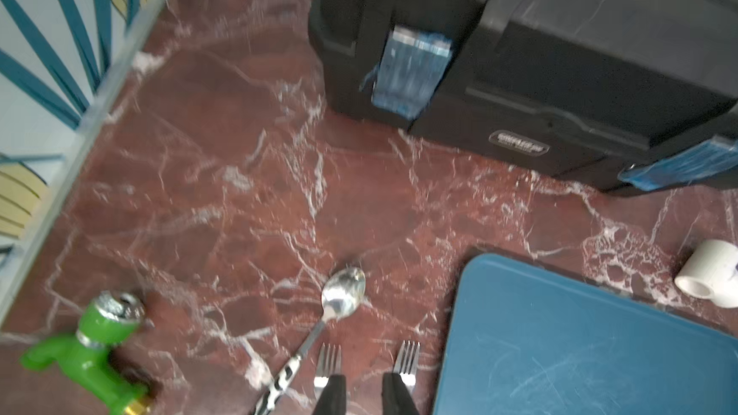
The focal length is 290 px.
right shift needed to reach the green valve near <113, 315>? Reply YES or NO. NO
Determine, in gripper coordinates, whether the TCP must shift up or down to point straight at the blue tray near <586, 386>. down
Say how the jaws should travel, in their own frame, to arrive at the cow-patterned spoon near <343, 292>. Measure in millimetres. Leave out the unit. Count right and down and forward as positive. (-19, 86, 149)
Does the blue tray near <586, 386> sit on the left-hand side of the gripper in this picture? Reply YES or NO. NO
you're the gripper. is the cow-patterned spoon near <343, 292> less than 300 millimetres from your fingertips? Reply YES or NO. YES
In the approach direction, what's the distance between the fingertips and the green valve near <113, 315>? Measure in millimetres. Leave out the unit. 111
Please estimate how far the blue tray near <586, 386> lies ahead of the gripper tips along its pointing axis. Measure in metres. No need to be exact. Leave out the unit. 0.14
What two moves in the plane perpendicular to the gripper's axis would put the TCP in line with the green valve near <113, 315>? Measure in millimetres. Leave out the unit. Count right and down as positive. (-200, 77)
